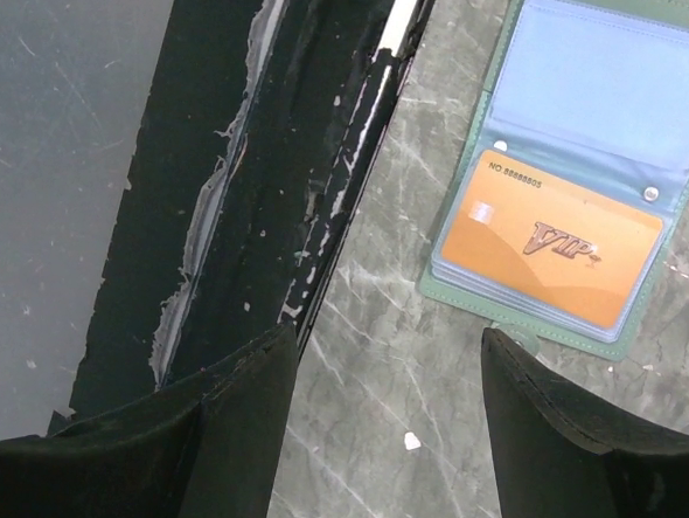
Input: If the gripper sweeps from the far right of the camera view to the far left, does it pass the orange card @ (545, 236) before or after passing its current position?
Output: before
Input: Are both of these false from the camera's view: 'the orange card @ (545, 236) is left of the gripper' and 'the gripper is right of the orange card @ (545, 236)'?
Output: yes
